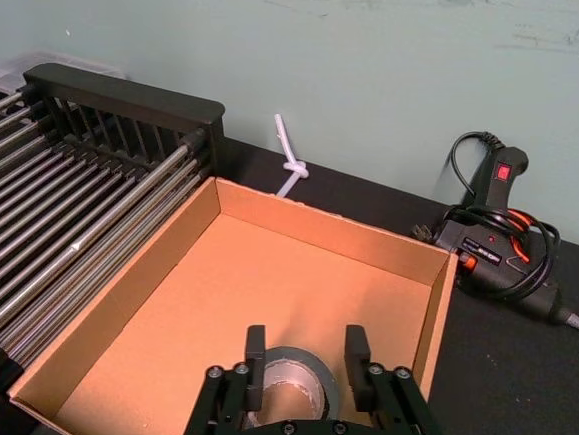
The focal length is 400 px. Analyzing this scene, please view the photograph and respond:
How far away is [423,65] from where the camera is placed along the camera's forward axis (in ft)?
0.993

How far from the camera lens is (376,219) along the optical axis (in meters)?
0.349

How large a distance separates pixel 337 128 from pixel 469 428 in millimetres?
264

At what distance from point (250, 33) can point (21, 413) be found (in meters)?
0.330

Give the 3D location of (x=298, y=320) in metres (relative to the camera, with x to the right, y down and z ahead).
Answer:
(0.006, 0.073, 0.276)

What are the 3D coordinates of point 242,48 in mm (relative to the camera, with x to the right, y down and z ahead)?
(-44, -159, 372)

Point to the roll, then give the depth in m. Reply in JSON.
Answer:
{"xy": [290, 381], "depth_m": 0.242}

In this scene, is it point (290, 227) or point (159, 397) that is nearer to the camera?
point (159, 397)

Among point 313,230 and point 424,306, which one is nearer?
point 424,306

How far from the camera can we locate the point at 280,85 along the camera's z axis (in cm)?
37.7

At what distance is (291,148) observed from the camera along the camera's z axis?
0.419 m

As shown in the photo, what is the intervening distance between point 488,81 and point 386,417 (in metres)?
0.254

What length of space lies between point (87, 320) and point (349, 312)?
17.1 centimetres

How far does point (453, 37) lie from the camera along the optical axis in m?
0.281

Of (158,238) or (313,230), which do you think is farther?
(313,230)

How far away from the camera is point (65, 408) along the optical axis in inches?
9.27

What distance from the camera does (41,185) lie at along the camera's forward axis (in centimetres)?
37.7

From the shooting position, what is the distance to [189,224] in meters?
0.314
